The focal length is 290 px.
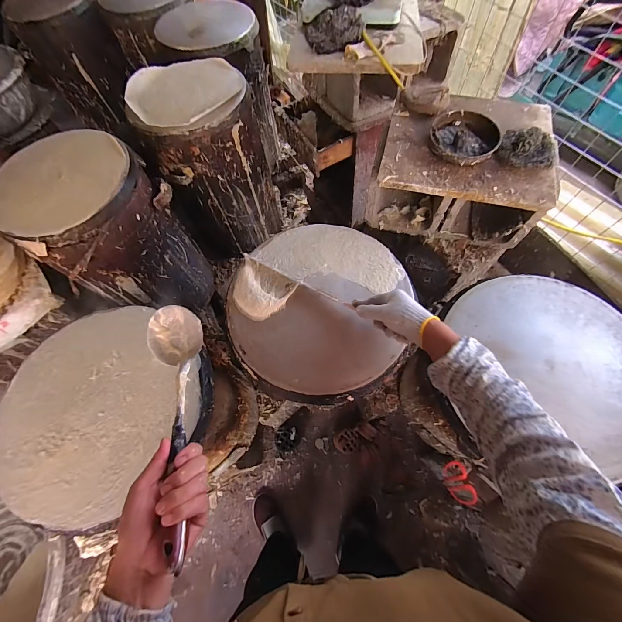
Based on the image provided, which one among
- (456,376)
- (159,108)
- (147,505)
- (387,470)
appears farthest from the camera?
(387,470)

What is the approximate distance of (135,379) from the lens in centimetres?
54.2

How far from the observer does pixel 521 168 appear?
58.0 centimetres

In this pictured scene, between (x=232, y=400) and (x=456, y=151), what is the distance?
75.0 centimetres

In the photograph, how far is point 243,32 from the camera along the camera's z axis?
106.0 cm

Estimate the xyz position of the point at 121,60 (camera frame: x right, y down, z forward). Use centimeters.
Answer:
(-92.0, -121.7, 143.9)

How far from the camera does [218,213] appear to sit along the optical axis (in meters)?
1.12

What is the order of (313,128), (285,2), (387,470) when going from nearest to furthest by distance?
(313,128)
(387,470)
(285,2)

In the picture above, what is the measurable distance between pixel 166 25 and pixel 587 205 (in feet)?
5.28

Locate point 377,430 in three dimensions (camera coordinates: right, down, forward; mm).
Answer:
(282, 509, 1254)

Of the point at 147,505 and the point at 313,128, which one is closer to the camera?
the point at 147,505

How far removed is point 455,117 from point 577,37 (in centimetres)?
153.7

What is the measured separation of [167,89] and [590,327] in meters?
1.27

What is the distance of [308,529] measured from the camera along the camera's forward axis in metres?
1.16

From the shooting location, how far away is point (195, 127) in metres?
0.84

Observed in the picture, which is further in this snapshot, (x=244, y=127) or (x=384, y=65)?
(x=244, y=127)

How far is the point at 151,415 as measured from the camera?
1.715ft

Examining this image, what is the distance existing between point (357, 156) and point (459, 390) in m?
0.95

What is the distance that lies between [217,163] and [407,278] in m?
0.73

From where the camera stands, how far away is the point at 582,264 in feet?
3.20

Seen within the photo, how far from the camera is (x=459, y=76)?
3.942ft

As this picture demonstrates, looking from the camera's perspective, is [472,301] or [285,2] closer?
[472,301]

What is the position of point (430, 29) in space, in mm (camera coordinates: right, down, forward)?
(347, -813, 838)
